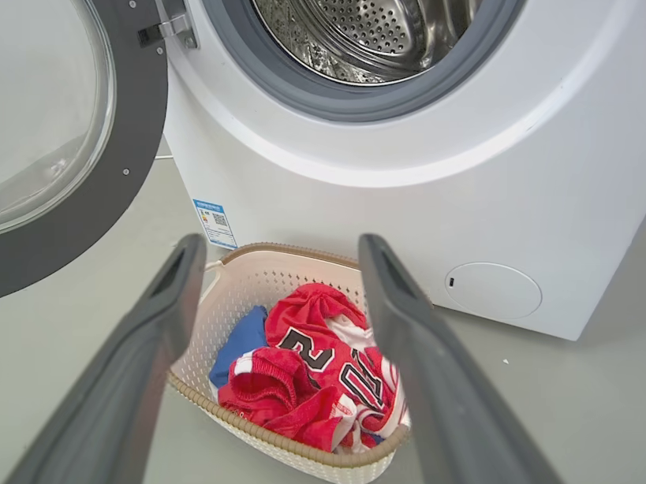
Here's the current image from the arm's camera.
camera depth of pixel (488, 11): 0.341m.
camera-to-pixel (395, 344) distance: 0.090m.
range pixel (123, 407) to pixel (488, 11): 0.400m.
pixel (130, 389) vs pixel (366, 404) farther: Pixel (366, 404).
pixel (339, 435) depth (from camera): 0.424m.
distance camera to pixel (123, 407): 0.063m.
